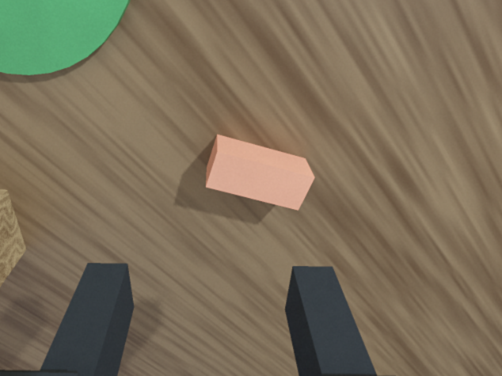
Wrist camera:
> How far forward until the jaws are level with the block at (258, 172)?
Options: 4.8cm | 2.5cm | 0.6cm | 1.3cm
4.8cm
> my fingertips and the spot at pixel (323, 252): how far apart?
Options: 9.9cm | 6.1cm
9.9cm
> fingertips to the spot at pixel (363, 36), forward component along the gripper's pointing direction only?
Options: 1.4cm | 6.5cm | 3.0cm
6.5cm
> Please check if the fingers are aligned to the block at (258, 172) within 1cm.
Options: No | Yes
No
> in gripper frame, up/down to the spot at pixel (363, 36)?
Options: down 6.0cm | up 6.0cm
up 6.0cm
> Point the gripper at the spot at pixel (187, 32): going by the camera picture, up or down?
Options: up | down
up
